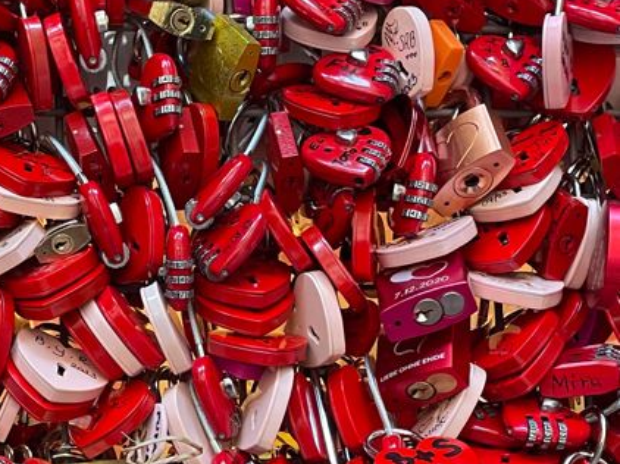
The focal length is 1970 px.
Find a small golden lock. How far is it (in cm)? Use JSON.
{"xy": [224, 66], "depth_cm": 75.4}
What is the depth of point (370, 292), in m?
0.792
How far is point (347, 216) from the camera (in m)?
0.772
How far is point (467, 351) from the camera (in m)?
0.781
